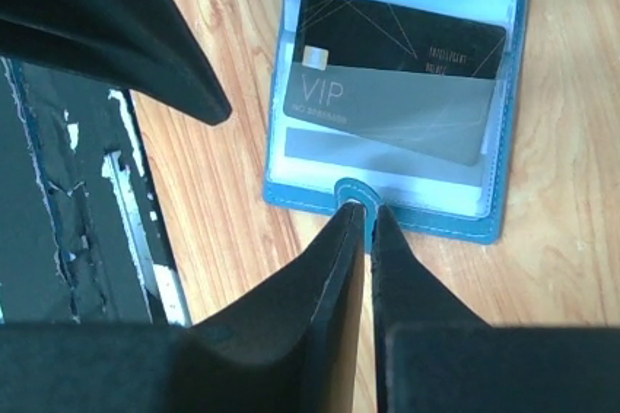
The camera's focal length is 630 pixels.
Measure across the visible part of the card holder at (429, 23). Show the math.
True size ~ 9.8 cm
Edges: (284, 7), (523, 34)
Size in pixels = sqrt((523 - 284)**2 + (34 - 7)**2) = 241 px
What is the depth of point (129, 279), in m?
0.314
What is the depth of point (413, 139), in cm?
24.7
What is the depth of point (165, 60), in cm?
17.6
